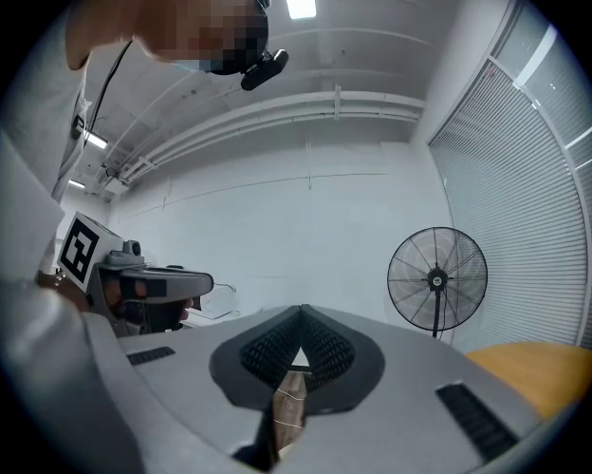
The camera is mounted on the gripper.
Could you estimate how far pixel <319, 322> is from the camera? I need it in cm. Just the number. 8.7
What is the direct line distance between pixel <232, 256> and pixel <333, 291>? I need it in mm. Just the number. 1200
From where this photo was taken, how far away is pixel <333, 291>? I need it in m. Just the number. 1.386
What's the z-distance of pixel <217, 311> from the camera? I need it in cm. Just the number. 112.4
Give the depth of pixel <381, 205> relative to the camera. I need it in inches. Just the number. 55.6
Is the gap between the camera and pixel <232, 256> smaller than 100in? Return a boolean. true
